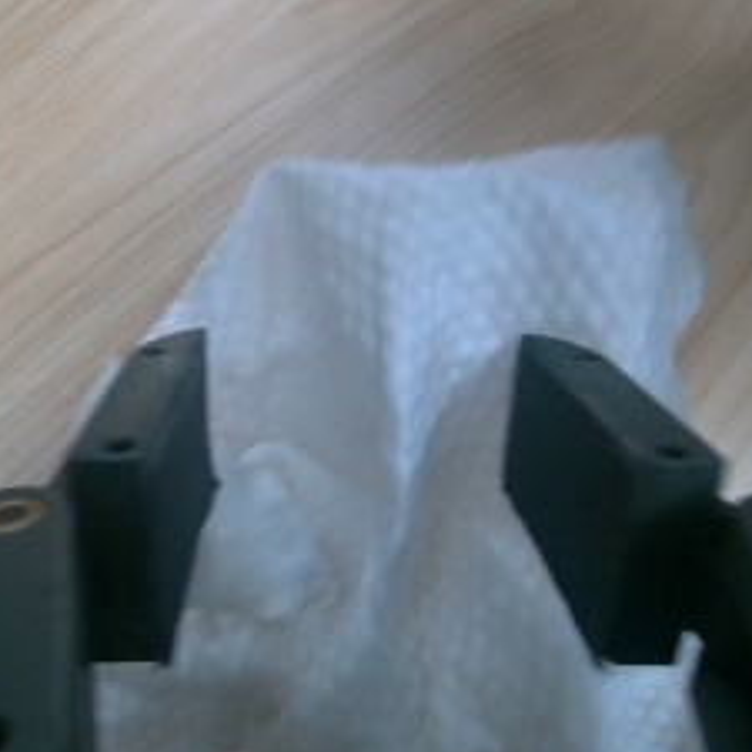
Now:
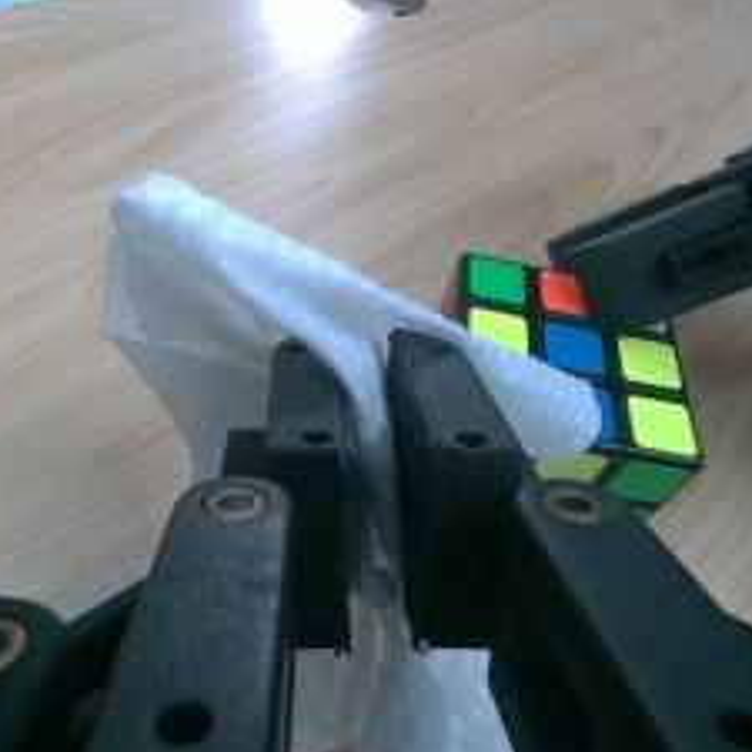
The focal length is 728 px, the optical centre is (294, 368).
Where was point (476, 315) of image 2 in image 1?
moved
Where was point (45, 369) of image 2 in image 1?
out of view
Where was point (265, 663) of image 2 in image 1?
on the gripper
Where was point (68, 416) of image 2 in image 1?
out of view
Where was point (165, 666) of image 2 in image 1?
on the gripper
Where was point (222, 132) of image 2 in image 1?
out of view
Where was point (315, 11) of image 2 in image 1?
out of view
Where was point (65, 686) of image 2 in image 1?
on the gripper
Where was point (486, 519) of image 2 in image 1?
on the gripper
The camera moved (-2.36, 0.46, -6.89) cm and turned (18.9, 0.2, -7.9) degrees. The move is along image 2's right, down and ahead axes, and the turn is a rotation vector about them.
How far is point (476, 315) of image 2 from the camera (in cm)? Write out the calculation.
Match in image 1: it moved, so can't triangulate
Estimated depth ≈ 17.8 cm
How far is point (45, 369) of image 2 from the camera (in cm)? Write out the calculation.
Match in image 1: out of view, so can't triangulate
Estimated depth ≈ 22.4 cm
